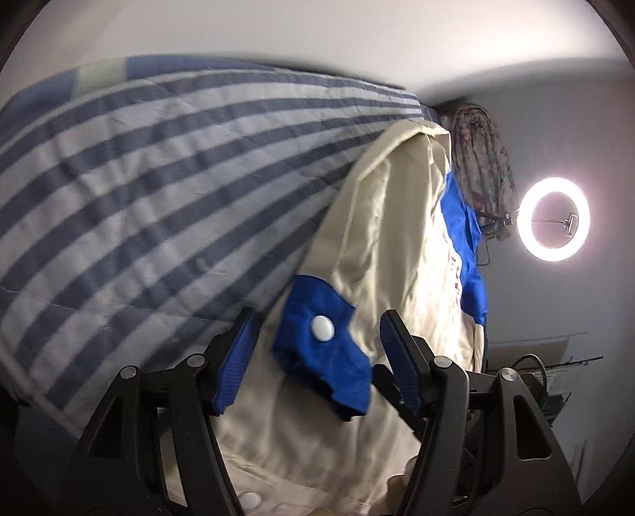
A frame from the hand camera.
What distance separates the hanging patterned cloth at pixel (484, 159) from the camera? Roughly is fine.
From the lens, the hanging patterned cloth at pixel (484, 159) is about 97 centimeters away.
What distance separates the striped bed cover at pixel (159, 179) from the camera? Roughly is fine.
From the lens, the striped bed cover at pixel (159, 179) is about 10 centimeters away.
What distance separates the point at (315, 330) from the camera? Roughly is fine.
From the lens, the point at (315, 330) is about 13 centimeters away.
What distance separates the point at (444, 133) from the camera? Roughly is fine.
From the lens, the point at (444, 133) is about 39 centimeters away.
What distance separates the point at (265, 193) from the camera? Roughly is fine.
From the lens, the point at (265, 193) is about 15 centimeters away.
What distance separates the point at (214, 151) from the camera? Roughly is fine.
From the lens, the point at (214, 151) is about 12 centimeters away.
